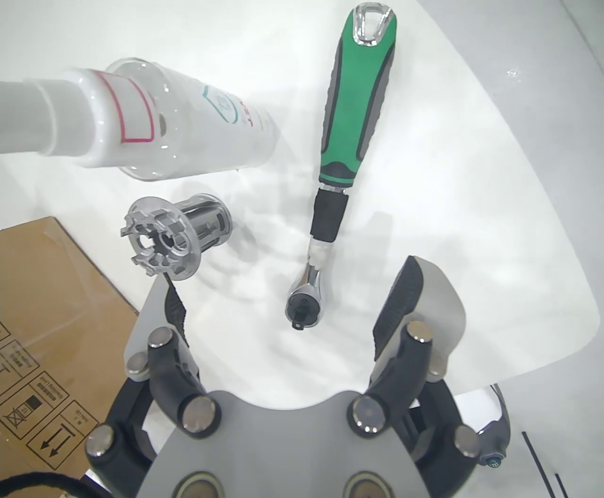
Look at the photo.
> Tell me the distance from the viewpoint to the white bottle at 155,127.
6.9 centimetres
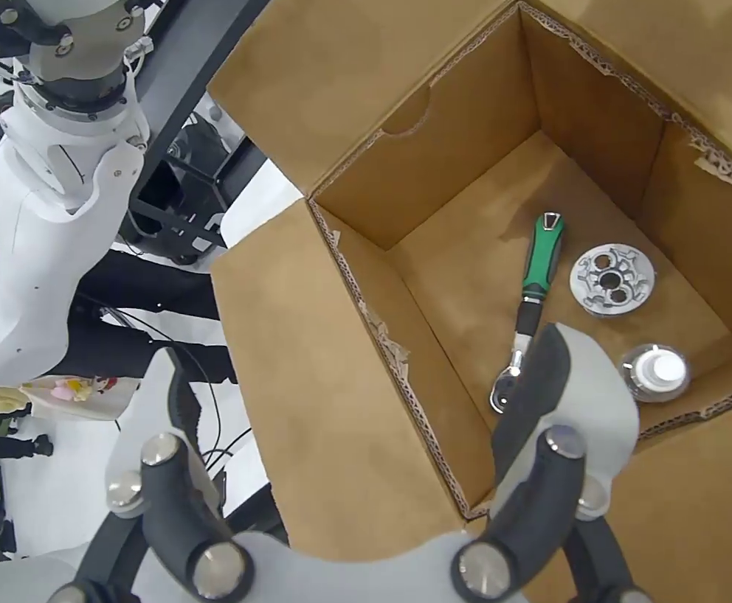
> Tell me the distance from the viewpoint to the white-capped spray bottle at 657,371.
18.7 centimetres
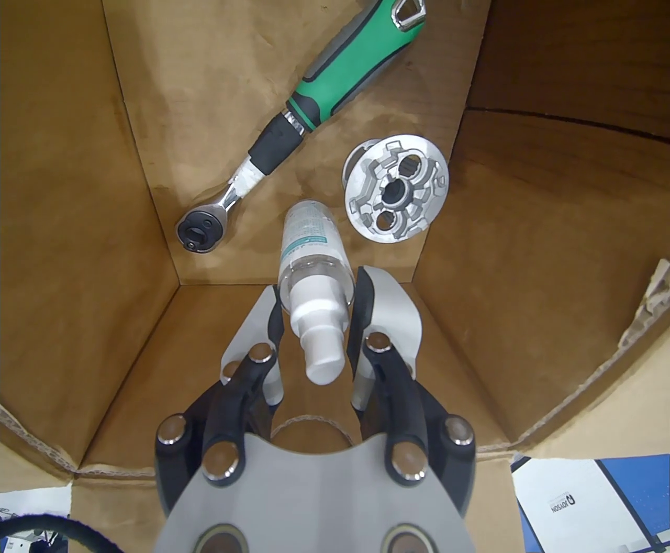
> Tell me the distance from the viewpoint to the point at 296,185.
18.3 centimetres
